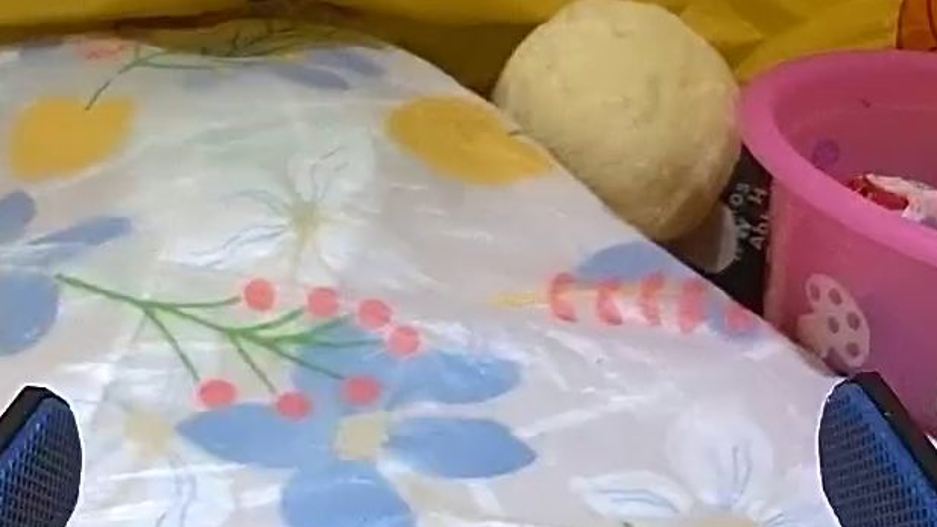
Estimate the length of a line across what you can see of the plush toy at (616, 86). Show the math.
True span: about 13.3 cm
Edge pixels: (546, 23), (724, 185)
Span in pixels = sqrt((724 - 546)^2 + (185 - 23)^2) = 241 px
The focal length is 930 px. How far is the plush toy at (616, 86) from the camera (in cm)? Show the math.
Distance from the camera = focal length * true span / span in pixels = 930 * 13.3 / 241 = 51.3 cm
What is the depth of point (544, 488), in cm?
25.9
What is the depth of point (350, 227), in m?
0.360
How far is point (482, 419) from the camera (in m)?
0.284
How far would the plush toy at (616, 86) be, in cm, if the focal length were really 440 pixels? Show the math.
Distance from the camera = focal length * true span / span in pixels = 440 * 13.3 / 241 = 24.3 cm
